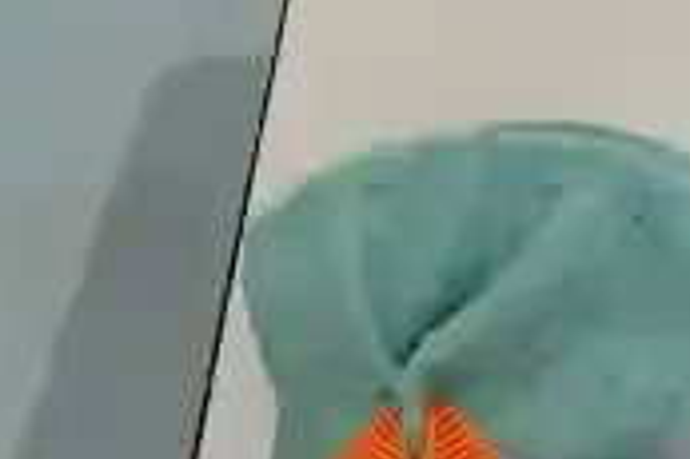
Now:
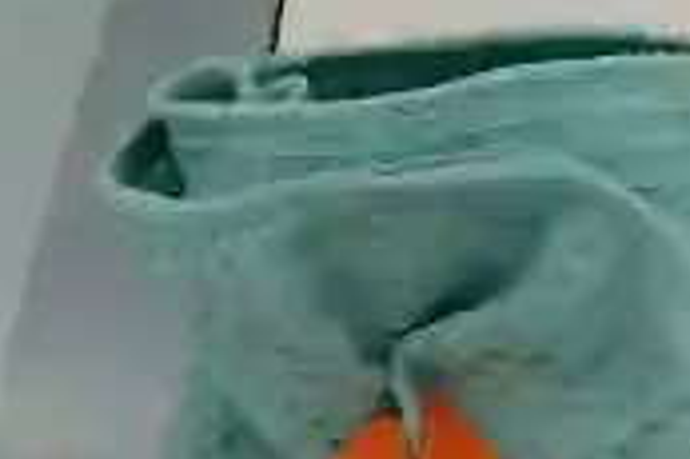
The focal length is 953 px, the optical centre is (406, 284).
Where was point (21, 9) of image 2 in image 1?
[16, 229]
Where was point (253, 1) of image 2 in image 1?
[221, 219]
